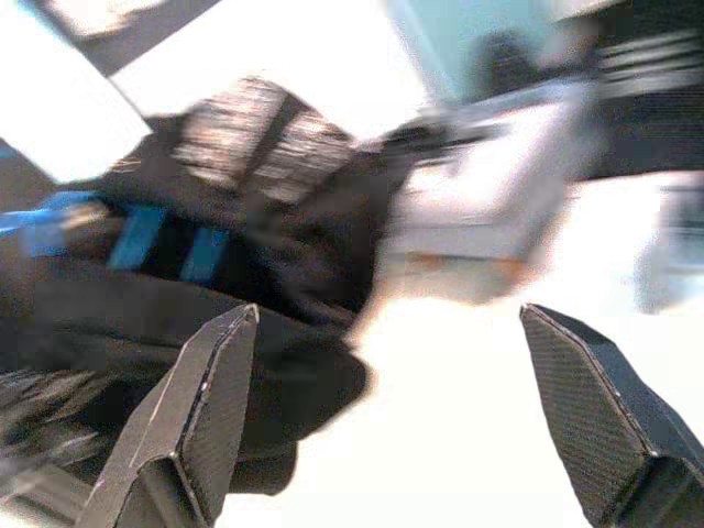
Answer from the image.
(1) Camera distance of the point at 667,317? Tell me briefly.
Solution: Depth: 0.828 m.
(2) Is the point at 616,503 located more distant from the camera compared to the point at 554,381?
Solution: No.
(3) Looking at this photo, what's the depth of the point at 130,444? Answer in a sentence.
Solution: The point at 130,444 sits about 0.070 m away.
